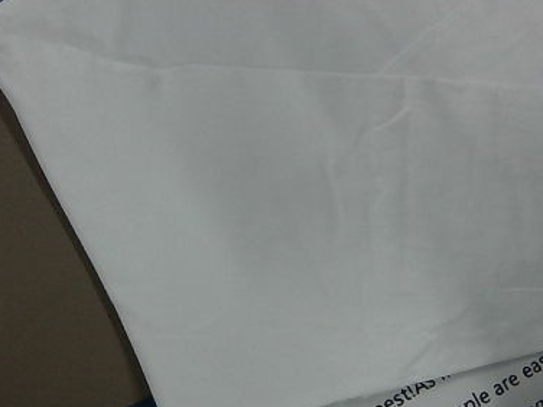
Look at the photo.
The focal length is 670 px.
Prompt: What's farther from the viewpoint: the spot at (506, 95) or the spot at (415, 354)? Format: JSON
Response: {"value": "spot at (506, 95)"}

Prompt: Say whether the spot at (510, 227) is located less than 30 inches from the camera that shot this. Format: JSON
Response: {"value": true}

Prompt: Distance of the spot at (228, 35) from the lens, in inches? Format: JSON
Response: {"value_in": 16.6}

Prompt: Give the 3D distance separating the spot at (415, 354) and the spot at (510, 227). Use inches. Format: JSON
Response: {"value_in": 4.2}

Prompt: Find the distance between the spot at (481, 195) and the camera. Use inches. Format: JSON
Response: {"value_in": 16.9}

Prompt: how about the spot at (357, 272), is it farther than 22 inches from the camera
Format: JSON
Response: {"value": false}

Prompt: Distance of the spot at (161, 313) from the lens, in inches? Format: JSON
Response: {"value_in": 14.4}

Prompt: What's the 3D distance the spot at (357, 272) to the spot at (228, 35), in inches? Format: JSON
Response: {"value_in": 6.5}

